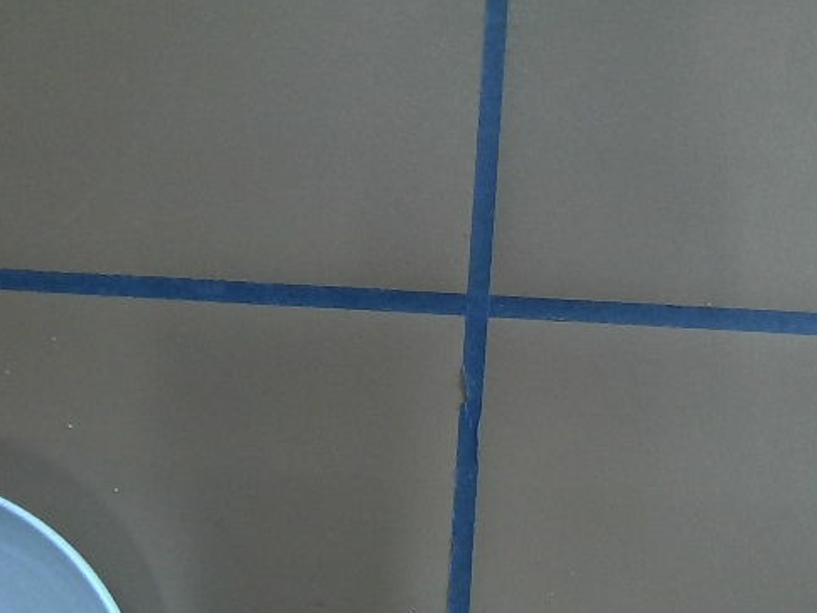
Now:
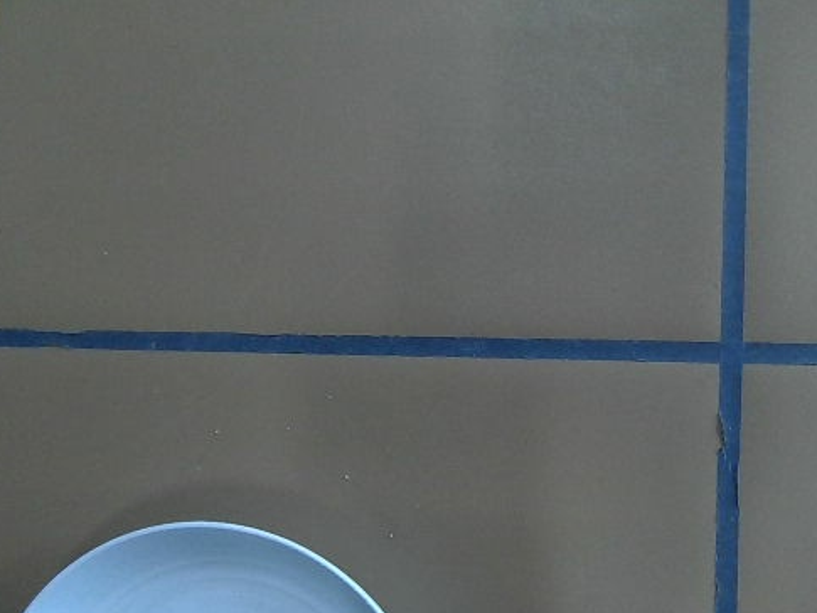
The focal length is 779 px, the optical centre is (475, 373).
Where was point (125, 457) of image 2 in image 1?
out of view
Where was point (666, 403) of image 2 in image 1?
[409, 355]
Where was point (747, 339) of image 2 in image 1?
[493, 292]
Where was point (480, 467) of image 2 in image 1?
[214, 418]
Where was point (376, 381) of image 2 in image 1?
[104, 323]
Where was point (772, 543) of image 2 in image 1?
[509, 500]
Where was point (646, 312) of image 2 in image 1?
[392, 260]
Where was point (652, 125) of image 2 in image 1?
[407, 64]
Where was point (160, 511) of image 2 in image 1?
out of view
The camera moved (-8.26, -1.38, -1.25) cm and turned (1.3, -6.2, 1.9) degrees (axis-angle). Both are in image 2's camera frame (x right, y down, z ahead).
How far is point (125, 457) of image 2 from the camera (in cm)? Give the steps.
In image 1: out of view, so can't triangulate
Estimated depth ~ 40.7 cm
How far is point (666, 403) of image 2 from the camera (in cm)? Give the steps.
In image 1: (409, 355)
Lens distortion: small
With the camera's turn undone = (409, 355) rotated by (-1.3, 6.2, -1.9) degrees = (493, 374)
Shift in x = 493 - 666 = -173 px
Pixels from centre = 493 - 475 = 18 px
Depth = (focal length * move right - pixels from centre * move ahead) / shift = (779 * (-8.26) - 18 * (-1.25)) / (-173) = (-6434.54 - (-22.5)) / (-173) = -6412.04 / (-173) = 37.1 cm
